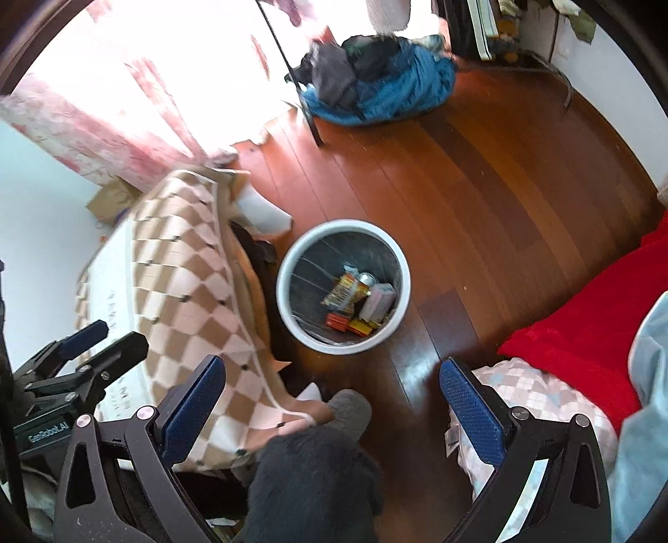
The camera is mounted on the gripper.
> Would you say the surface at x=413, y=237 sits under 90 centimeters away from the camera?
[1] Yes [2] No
1
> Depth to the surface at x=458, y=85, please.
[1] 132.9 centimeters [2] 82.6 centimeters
2
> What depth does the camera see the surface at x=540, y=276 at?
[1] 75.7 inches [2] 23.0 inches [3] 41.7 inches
2
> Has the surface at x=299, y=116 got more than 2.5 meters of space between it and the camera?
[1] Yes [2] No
2
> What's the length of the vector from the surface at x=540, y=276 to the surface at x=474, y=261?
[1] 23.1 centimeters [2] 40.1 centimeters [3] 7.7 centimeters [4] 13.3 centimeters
1
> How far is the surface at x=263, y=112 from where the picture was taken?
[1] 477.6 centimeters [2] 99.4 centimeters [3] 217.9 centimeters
2
